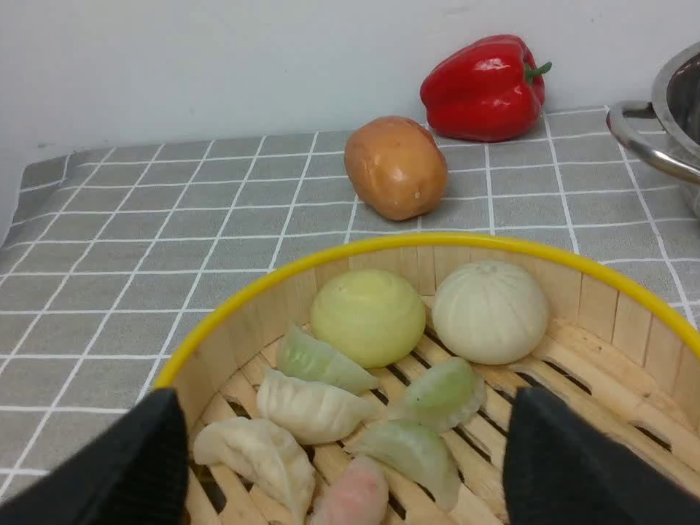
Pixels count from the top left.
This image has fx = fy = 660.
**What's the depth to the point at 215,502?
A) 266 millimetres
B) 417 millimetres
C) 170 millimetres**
A) 266 millimetres

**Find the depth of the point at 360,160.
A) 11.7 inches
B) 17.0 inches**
B) 17.0 inches

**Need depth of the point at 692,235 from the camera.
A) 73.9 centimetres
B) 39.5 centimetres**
B) 39.5 centimetres

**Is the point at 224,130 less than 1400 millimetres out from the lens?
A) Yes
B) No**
A) Yes

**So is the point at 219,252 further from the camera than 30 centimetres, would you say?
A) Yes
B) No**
A) Yes

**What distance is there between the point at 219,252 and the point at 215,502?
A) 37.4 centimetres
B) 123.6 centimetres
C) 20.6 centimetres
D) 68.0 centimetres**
C) 20.6 centimetres

